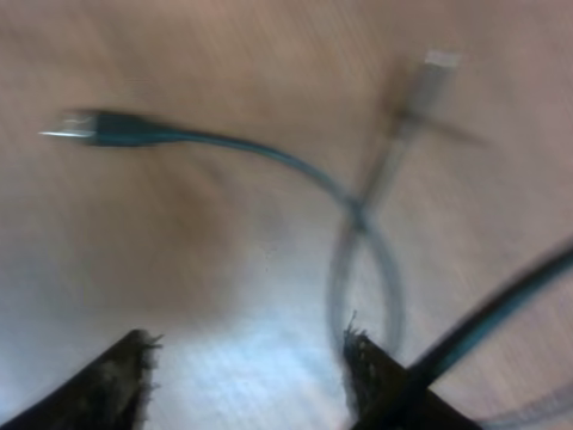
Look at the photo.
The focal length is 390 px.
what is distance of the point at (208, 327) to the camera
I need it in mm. 175 mm
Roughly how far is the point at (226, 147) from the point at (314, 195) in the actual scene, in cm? 4.8 cm
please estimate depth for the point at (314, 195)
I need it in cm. 19.1 cm
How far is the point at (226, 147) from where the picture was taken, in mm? 178 mm
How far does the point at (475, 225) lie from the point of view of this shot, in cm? 21.7 cm
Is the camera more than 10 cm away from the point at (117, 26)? yes
